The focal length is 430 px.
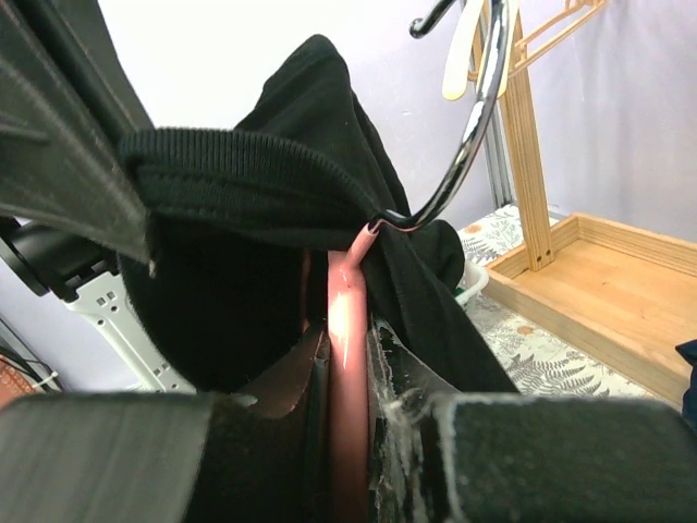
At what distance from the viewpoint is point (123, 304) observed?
0.428m

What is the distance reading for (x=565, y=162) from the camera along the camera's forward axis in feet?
2.739

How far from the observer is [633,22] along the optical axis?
23.83 inches

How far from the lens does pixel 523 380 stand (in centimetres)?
57.1

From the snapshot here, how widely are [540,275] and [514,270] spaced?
0.143 feet

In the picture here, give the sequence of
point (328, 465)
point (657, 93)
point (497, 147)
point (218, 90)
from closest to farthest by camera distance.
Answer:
point (328, 465)
point (657, 93)
point (218, 90)
point (497, 147)

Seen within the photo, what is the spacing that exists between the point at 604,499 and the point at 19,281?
87.7 centimetres

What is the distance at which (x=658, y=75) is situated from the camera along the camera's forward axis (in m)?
0.609

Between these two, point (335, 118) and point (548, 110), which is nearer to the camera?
point (335, 118)

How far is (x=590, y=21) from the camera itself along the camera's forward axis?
65.8cm

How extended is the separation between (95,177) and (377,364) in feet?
0.256

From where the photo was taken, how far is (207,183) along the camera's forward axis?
0.104 m

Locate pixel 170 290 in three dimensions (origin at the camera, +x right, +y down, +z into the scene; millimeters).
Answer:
(-55, 7, 128)

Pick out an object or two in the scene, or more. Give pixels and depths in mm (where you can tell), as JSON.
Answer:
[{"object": "ribbed collar", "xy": [241, 168], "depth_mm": 104}, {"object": "hanger", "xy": [343, 278]}, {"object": "hook", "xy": [468, 143]}]

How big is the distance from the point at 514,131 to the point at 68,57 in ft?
2.045

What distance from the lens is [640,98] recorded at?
2.120 ft

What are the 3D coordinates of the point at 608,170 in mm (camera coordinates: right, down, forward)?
(458, -171, 756)

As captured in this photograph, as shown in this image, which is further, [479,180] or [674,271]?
[479,180]
